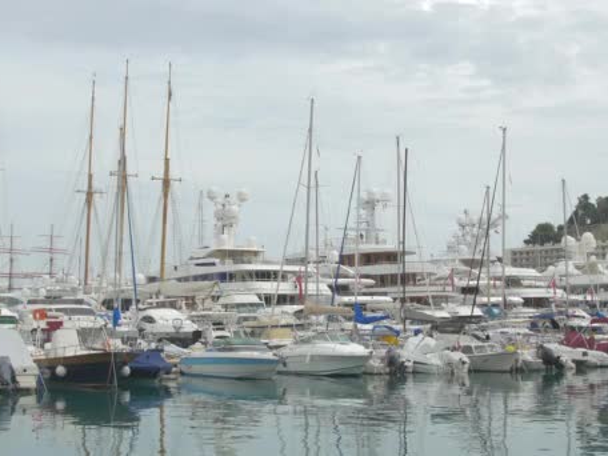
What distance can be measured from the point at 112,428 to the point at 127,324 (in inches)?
923

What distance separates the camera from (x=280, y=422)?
30106 millimetres

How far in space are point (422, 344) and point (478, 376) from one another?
3161 millimetres

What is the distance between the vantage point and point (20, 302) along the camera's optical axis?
60277 millimetres

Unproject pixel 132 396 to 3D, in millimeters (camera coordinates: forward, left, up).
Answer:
(36402, 6480, -6381)

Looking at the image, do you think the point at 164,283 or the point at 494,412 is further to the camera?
the point at 164,283

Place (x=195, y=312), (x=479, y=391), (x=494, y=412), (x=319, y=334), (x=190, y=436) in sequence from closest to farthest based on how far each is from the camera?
(x=190, y=436) < (x=494, y=412) < (x=479, y=391) < (x=319, y=334) < (x=195, y=312)

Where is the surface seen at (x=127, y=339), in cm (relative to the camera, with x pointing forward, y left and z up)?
(4670, 857, -540)

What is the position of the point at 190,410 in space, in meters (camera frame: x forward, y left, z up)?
(32.73, 3.88, -6.19)

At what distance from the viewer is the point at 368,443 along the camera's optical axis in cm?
2601

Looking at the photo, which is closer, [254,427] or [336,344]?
[254,427]

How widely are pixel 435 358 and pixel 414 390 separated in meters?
7.13

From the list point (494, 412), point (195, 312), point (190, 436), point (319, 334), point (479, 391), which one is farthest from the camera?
point (195, 312)

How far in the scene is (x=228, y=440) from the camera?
1037 inches

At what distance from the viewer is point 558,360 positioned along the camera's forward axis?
159 feet

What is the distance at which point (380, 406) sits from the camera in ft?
113

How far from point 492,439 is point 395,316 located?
36.4 metres

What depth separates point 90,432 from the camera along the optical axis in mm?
27607

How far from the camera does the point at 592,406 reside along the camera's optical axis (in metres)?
34.4

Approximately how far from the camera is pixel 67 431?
90.8 feet

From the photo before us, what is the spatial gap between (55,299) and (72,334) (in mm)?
17402

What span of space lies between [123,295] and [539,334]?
26.5 metres
